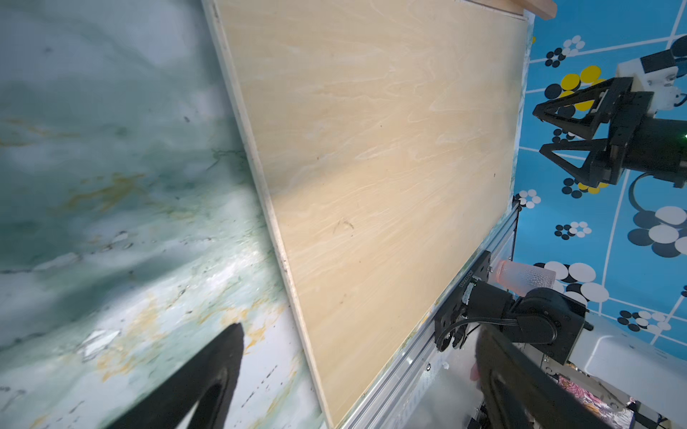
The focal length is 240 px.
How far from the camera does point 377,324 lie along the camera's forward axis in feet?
0.774

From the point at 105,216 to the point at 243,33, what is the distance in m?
0.091

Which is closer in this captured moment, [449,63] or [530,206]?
[449,63]

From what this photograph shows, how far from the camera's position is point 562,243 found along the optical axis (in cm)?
57.3

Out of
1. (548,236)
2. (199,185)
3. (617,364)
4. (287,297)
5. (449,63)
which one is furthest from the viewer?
(548,236)

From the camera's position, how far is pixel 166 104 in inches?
3.84

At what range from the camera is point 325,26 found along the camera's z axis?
13.6cm

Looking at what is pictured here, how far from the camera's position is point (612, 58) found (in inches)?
17.10

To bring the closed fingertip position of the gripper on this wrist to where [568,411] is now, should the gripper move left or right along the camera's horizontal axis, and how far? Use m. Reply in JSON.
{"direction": "right", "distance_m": 0.051}

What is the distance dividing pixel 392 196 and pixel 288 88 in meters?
0.121

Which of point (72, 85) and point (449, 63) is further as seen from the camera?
point (449, 63)

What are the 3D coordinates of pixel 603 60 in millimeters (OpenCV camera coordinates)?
(459, -245, 442)

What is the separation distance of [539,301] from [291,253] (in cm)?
37.0

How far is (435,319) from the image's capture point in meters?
0.349

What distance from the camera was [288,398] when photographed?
0.576 ft

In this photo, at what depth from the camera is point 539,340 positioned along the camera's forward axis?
0.313 m

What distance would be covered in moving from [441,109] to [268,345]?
24.4cm

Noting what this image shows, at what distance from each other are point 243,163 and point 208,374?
0.278 ft

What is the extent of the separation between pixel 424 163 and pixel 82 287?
241 mm

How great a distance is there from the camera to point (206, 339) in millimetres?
127

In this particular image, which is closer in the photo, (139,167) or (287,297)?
(139,167)

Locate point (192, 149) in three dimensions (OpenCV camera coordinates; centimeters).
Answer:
(-7.2, -2.2, 10.7)

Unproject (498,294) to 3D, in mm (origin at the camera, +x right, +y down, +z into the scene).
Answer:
(226, 137, 378)

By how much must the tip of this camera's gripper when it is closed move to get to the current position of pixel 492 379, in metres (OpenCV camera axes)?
(0.047, 0.007, -0.012)

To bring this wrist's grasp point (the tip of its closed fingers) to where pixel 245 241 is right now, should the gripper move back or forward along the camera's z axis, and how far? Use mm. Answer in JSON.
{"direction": "forward", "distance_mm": 36}

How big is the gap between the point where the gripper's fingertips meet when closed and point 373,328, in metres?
0.151

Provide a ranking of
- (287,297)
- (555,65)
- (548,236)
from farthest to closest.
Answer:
1. (548,236)
2. (555,65)
3. (287,297)
